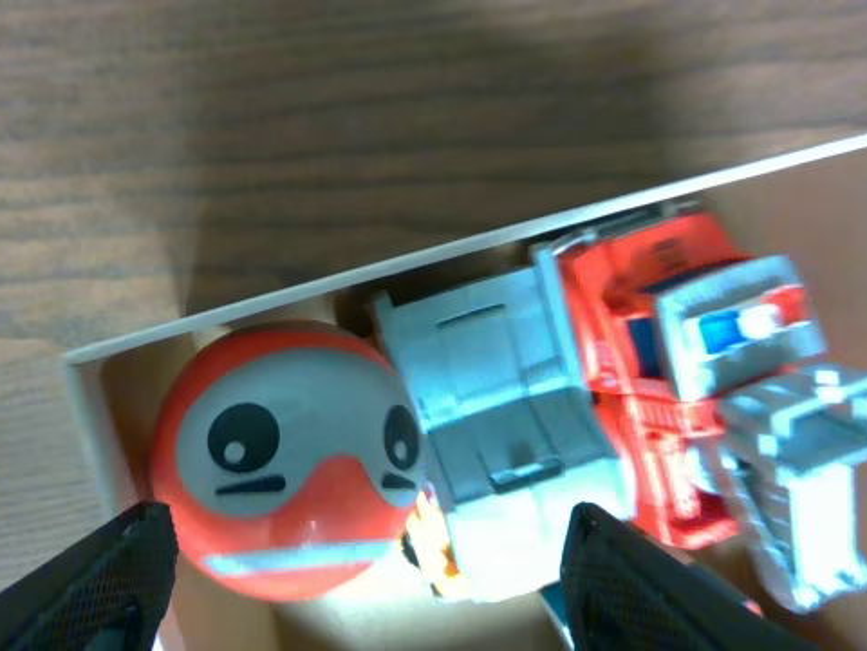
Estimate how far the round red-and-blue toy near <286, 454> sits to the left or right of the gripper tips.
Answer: Measured sideways from the fingers, the position of the round red-and-blue toy near <286, 454> is 15 millimeters left.
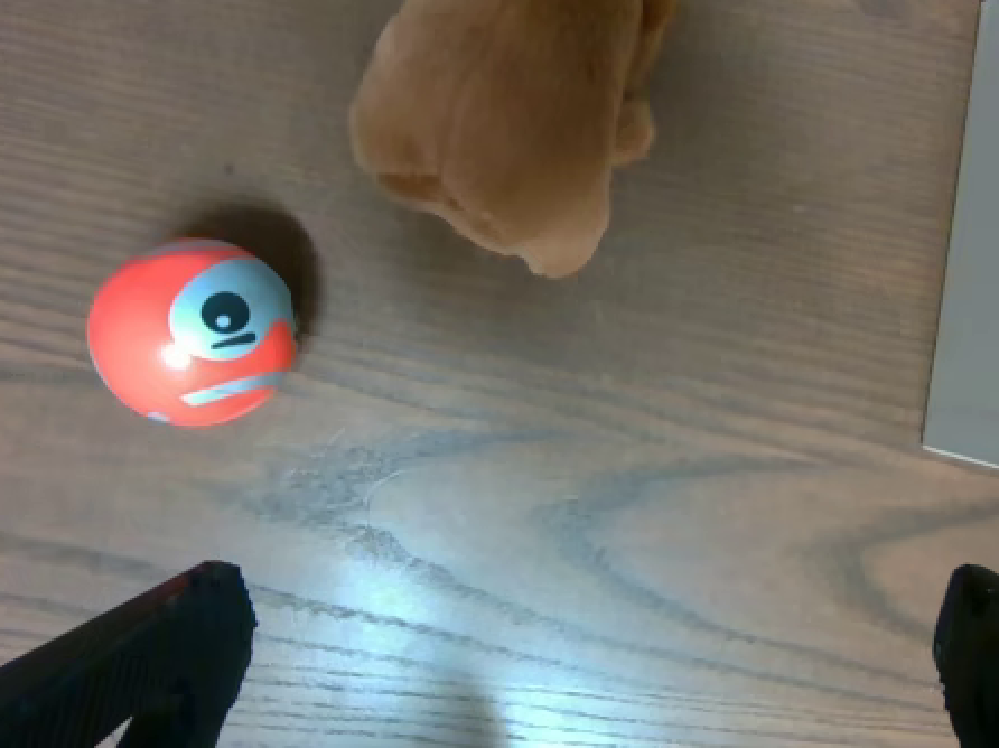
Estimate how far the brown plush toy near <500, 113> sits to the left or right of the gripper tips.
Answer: Measured sideways from the fingers, the position of the brown plush toy near <500, 113> is 23 millimeters left.
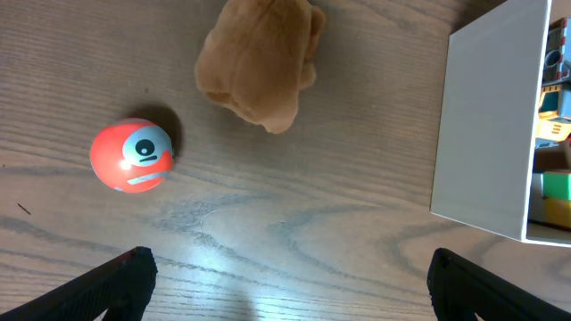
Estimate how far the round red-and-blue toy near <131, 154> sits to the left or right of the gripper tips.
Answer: Measured sideways from the fingers, the position of the round red-and-blue toy near <131, 154> is 112 millimeters left.
